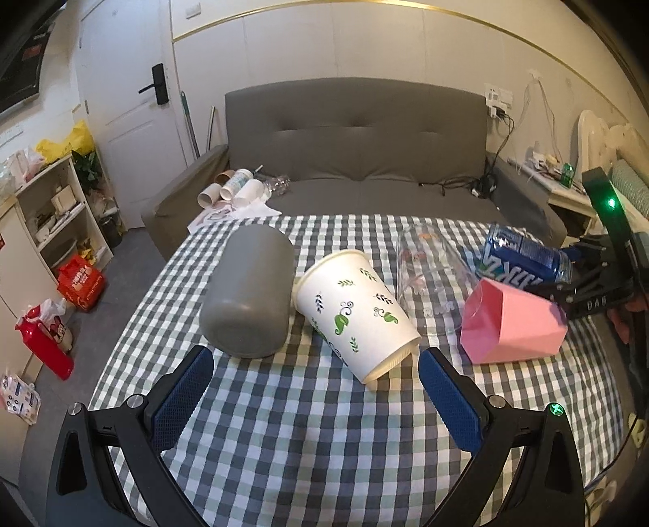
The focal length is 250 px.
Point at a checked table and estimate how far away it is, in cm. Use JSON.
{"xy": [308, 445], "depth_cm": 14.3}
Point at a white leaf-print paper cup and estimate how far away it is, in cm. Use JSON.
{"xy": [357, 312], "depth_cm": 15.7}
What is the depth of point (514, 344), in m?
0.136
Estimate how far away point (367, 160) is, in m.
0.928
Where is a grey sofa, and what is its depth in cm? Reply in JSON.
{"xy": [357, 154], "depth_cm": 92.1}
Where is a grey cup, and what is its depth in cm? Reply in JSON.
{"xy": [249, 295], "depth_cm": 16.7}
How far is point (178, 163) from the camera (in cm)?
117.4
